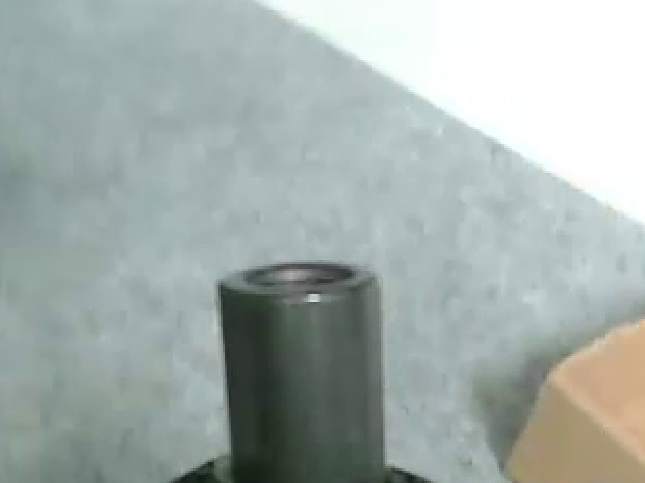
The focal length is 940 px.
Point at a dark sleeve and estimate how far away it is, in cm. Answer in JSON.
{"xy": [300, 427], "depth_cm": 11.3}
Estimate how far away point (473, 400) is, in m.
0.365
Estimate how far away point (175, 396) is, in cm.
33.4
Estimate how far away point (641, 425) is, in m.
0.374
